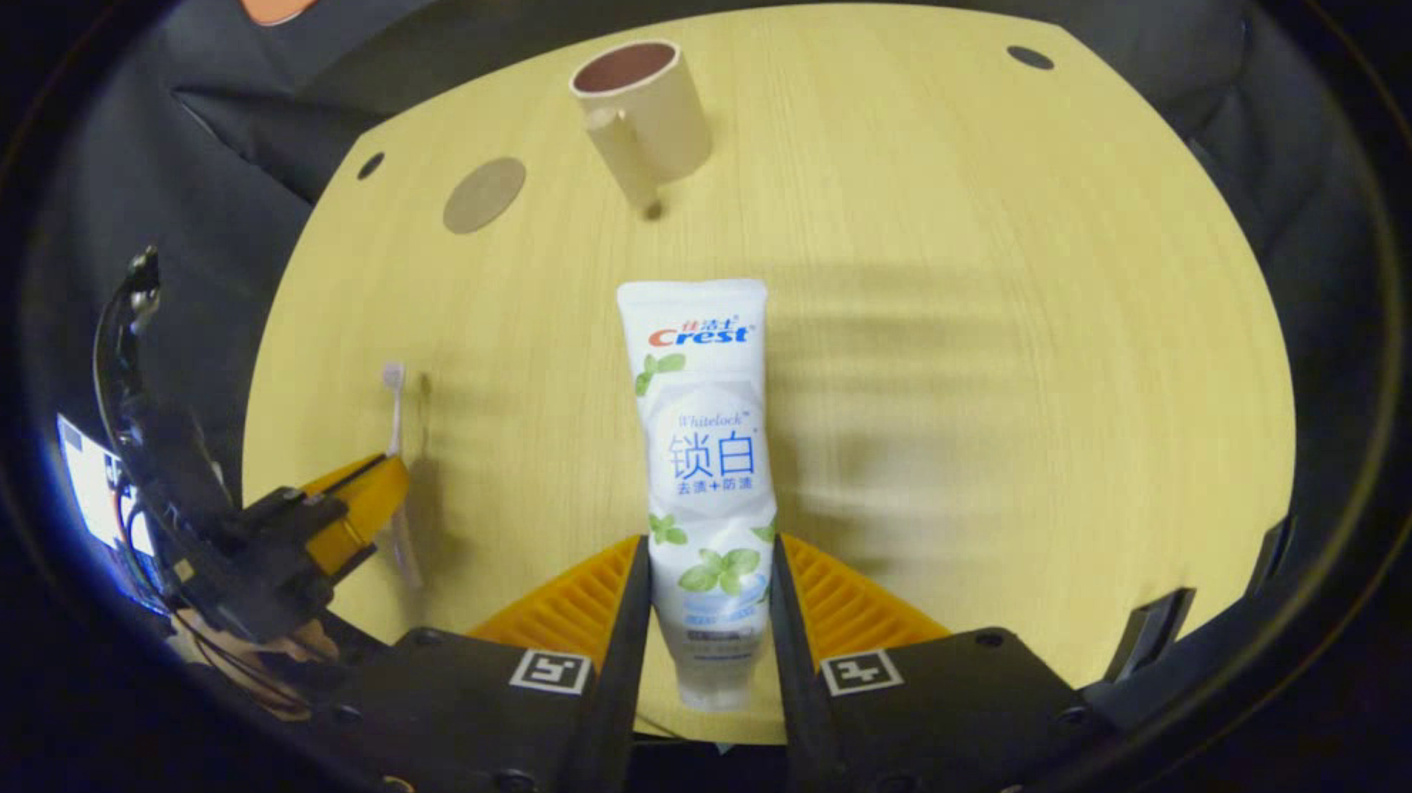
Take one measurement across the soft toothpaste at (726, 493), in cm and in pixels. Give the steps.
Real size ~ 3.6 cm
Edges: (646, 497), (774, 491)
Size in the image = sqrt((774 - 646)**2 + (497 - 491)**2) = 128 px
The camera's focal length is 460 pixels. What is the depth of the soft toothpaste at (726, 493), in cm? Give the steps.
Depth = focal length * real size / size in the image = 460 * 3.6 / 128 = 12.9 cm
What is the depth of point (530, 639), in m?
0.074
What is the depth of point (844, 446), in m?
0.224
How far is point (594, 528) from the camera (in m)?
0.236
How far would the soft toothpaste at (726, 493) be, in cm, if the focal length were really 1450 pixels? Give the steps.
Depth = focal length * real size / size in the image = 1450 * 3.6 / 128 = 40.8 cm
